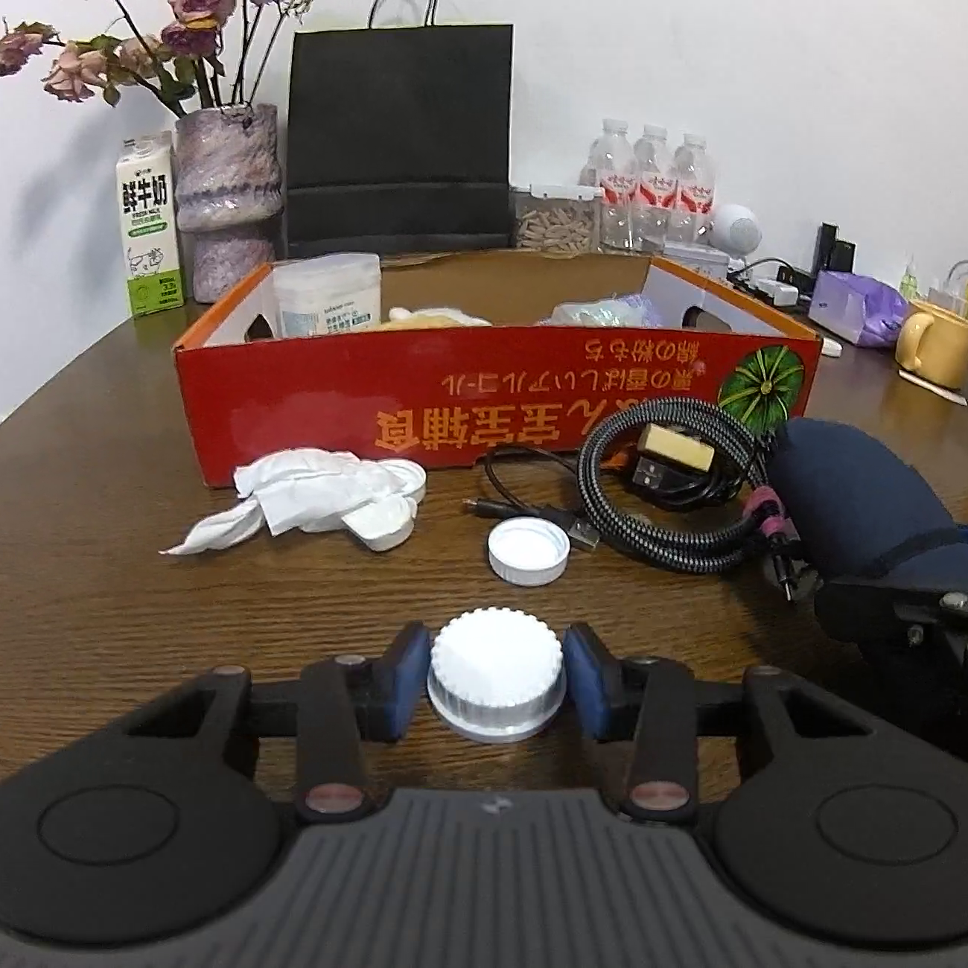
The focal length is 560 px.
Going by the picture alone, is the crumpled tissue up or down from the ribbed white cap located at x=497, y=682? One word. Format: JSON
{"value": "up"}

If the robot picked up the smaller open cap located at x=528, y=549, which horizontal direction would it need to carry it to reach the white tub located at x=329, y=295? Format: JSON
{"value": "left"}

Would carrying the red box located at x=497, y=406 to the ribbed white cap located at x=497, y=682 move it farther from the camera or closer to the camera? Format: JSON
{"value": "closer"}

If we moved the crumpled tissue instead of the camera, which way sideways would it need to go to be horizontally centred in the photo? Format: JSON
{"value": "right"}

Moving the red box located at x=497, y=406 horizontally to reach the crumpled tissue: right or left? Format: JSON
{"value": "left"}

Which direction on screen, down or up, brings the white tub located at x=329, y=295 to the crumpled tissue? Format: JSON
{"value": "down"}

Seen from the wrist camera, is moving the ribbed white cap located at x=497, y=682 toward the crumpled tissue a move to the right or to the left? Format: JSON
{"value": "left"}

